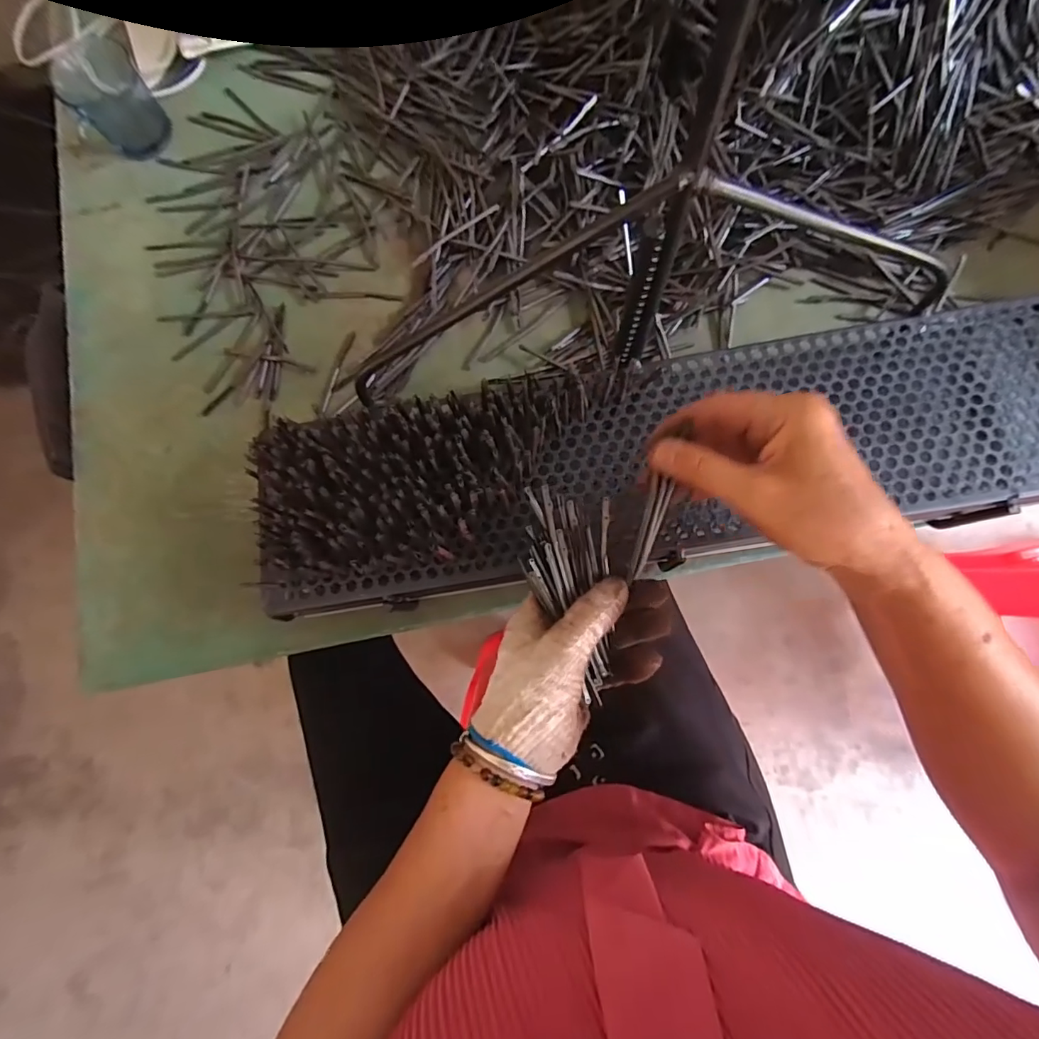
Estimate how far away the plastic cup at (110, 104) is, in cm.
49.8
